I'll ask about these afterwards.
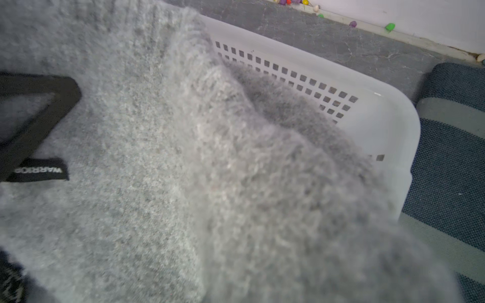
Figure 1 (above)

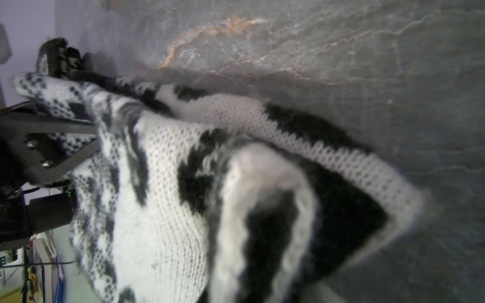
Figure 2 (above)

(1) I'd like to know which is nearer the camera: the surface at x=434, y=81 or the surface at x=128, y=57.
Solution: the surface at x=434, y=81
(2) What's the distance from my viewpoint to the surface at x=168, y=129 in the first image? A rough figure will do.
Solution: about 12 cm
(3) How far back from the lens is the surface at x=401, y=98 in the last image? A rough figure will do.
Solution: about 7 cm
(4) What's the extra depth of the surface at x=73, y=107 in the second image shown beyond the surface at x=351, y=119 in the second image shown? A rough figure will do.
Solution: about 6 cm
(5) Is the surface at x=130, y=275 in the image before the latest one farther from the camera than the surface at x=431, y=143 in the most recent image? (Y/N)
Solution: Y
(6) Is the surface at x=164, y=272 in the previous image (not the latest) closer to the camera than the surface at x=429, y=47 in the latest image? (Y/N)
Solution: N
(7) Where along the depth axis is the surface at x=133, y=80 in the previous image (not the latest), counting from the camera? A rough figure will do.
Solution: about 12 cm
